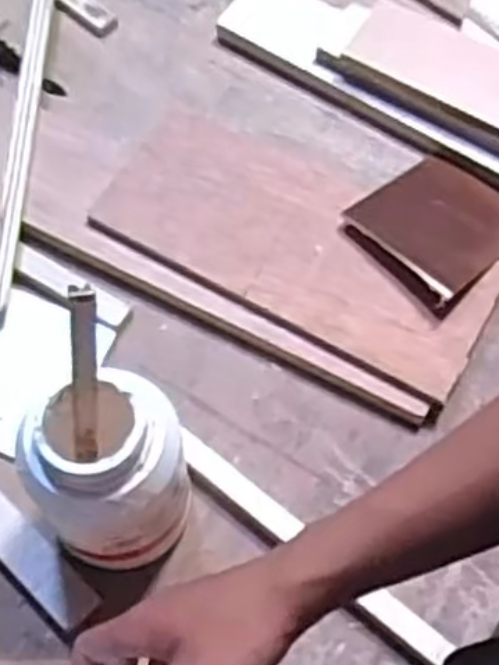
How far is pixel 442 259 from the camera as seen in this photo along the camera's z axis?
0.69 meters

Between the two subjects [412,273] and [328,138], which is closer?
[412,273]

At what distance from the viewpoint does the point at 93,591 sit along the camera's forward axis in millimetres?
601

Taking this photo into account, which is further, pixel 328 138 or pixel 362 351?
pixel 328 138

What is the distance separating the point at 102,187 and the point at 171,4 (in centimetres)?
23.5

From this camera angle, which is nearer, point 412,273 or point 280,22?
point 412,273

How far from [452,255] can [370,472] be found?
0.590 ft

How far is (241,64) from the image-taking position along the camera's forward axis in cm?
83.1

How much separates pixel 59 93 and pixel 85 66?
3.7cm

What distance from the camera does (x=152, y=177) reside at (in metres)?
0.74

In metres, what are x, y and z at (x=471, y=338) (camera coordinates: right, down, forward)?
(0.168, 0.005, 0.680)

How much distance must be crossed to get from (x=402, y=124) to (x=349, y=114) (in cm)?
4.7

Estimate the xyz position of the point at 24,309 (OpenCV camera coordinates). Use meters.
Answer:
(-0.173, -0.017, 0.701)

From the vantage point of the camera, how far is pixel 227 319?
701 millimetres

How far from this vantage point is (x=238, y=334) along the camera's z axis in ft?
2.29

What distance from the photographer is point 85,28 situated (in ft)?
2.79

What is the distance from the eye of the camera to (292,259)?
27.96 inches

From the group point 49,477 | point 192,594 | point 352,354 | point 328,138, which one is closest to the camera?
point 192,594

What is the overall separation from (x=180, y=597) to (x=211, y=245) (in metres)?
0.33

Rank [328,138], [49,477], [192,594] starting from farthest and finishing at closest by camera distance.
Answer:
1. [328,138]
2. [49,477]
3. [192,594]

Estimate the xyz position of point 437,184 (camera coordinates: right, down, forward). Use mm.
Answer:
(157, -123, 762)

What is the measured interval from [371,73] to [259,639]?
1.704 ft

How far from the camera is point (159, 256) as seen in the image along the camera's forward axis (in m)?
0.71
